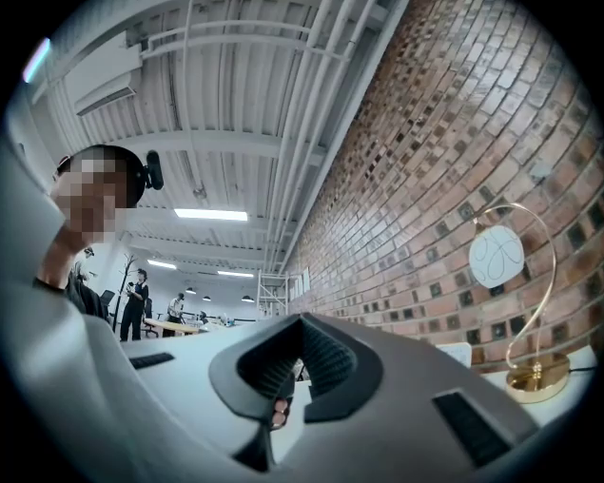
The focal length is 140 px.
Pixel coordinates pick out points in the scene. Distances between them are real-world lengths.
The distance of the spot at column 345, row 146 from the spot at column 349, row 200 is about 0.54m.
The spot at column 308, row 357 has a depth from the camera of 0.09m.
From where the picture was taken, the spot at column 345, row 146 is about 1.10m away.
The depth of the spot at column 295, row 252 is 2.75m.
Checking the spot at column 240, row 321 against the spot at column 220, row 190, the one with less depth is the spot at column 220, row 190.
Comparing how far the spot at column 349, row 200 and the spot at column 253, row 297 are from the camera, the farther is the spot at column 253, row 297.
